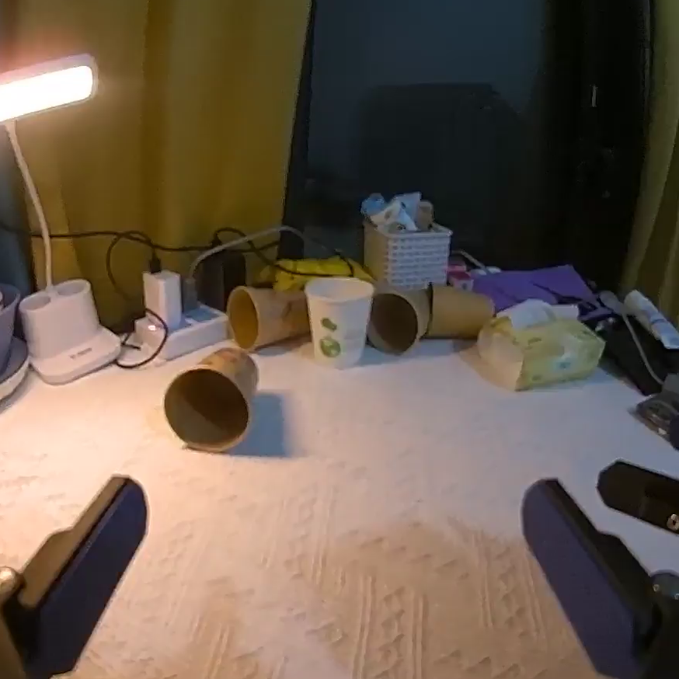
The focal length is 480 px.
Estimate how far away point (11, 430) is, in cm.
35.5
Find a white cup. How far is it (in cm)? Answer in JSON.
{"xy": [340, 304], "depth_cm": 46.8}
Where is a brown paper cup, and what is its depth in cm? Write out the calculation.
Position in the image: (207, 406)
Endpoints: (195, 367), (241, 439)
Size in pixels = √((241 - 195)² + (439 - 367)²) = 85 px
Actual size ≈ 7.1 cm
Depth = focal length · actual size / size in pixels = 480 · 7.1 / 85 = 40.1 cm
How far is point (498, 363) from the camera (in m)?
0.488
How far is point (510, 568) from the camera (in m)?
0.270
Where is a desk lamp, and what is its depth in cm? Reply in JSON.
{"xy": [68, 343], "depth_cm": 47.3}
